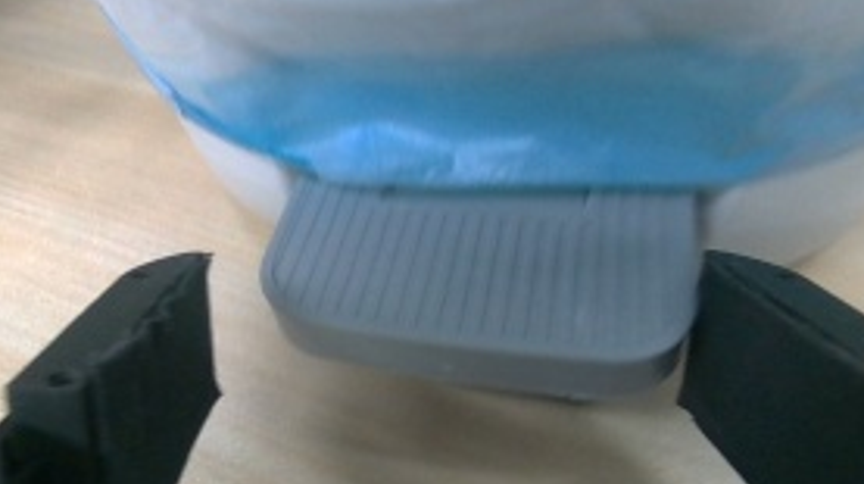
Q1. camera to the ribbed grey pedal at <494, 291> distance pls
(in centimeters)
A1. 9.1

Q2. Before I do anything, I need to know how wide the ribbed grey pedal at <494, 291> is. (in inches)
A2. 1.1

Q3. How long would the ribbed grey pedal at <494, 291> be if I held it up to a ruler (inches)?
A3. 2.3

